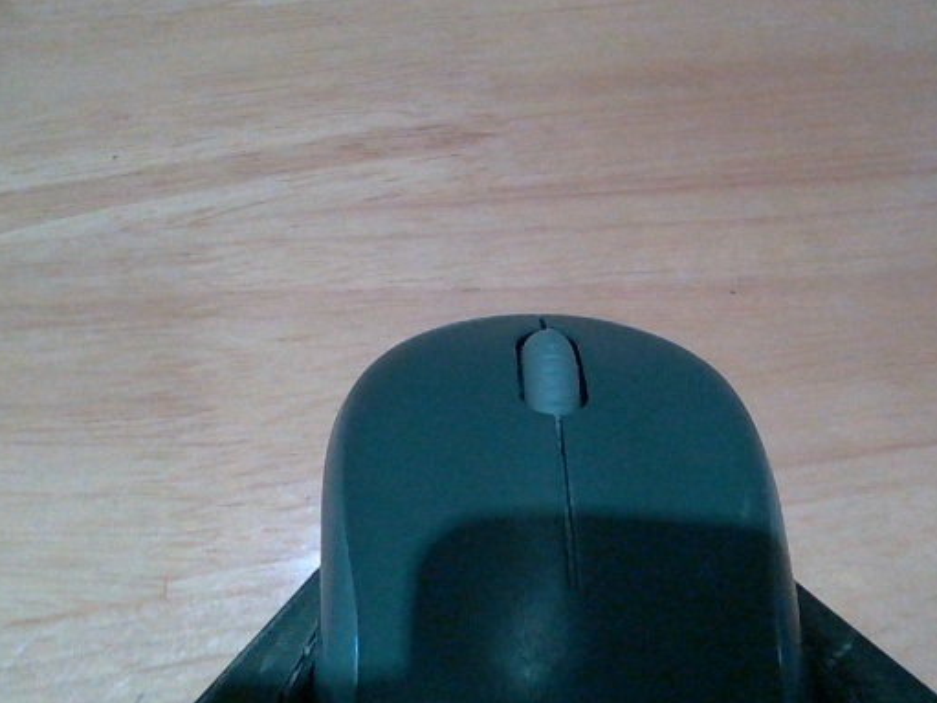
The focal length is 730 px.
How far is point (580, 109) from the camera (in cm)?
16.8
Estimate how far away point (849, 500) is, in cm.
12.1
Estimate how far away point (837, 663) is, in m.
0.077
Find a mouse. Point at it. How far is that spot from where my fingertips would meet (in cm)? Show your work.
Where the fingertips would meet: at (538, 582), depth ~ 10.0 cm
Mouse: at (560, 652), depth ~ 7.1 cm
Ahead = object depth - fingertip depth = 7.1 - 10.0 = -2.9 cm
Right of the fingertips ~ 0.0 cm
Down from the fingertips ~ 0.0 cm
Total distance = sqrt(ahead**2 + right**2 + down**2) = sqrt((-2.9)**2 + 0.0**2 + 0.0**2) = 2.9 cm
